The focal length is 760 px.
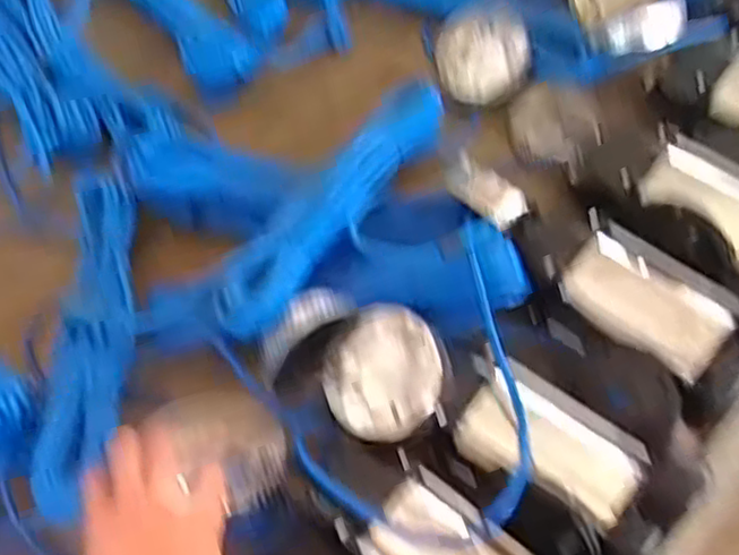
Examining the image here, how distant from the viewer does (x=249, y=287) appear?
646mm

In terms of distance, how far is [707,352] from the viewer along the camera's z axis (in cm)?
64.1

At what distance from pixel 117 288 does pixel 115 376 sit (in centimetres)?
9.0

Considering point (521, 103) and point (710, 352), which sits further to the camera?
point (521, 103)

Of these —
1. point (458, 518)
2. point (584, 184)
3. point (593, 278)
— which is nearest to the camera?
point (458, 518)

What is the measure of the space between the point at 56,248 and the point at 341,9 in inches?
17.37

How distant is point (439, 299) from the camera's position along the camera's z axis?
675mm

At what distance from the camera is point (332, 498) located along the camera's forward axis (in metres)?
0.58

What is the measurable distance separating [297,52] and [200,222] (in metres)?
0.27

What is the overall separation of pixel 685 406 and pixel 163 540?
17.32 inches

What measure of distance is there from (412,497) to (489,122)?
464 millimetres

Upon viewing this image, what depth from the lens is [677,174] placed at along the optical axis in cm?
73.9

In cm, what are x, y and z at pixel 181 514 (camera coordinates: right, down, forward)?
(-11.6, 14.7, 46.5)

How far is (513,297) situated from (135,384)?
0.35 meters

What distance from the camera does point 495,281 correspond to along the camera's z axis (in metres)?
0.69

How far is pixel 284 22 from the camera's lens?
0.95 metres

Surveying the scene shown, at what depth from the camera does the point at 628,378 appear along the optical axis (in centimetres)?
66.9

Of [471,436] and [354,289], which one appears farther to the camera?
[354,289]

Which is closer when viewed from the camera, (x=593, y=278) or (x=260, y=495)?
(x=260, y=495)

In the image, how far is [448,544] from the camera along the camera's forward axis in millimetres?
575

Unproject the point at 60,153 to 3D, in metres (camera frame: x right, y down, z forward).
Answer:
(-0.328, -0.130, 0.819)

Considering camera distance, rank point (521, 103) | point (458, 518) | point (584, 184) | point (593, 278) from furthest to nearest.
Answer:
point (521, 103) > point (584, 184) > point (593, 278) > point (458, 518)

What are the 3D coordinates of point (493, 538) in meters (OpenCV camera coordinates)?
(0.094, 0.197, 0.567)
